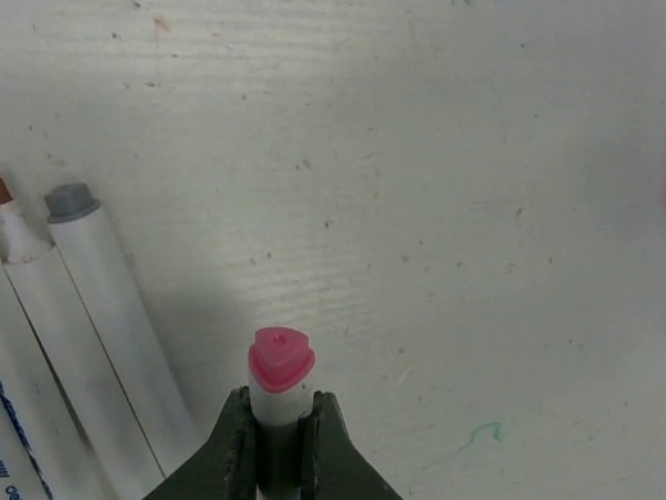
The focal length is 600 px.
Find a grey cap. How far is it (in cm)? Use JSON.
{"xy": [69, 201], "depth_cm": 13.5}
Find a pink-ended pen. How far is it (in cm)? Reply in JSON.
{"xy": [280, 353], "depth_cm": 11.1}
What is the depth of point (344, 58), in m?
0.16
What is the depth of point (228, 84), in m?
0.15
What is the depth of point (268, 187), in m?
0.16
